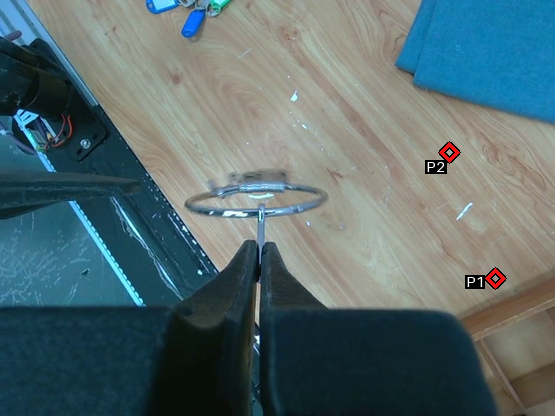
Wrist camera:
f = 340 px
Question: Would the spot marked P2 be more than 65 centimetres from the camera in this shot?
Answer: No.

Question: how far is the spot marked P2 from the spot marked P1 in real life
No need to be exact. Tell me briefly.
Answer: Just about 16 centimetres.

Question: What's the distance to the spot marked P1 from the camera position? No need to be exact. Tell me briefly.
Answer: Estimated at 39 centimetres.

